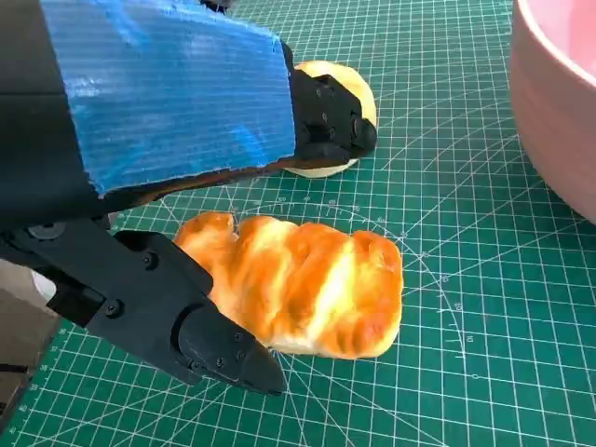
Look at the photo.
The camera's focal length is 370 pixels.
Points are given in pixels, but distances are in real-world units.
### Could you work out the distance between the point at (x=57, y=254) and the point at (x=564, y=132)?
~164 mm

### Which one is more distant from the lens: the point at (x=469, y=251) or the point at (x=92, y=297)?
That would be the point at (x=469, y=251).

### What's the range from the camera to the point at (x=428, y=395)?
Depth: 157 mm.

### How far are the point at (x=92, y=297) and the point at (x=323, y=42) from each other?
Roughly 306 mm.

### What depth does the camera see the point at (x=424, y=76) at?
Estimated at 272 mm.

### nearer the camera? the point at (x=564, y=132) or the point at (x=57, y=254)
It looks like the point at (x=57, y=254) is nearer.

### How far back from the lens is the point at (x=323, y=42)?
I'd estimate 317 mm.

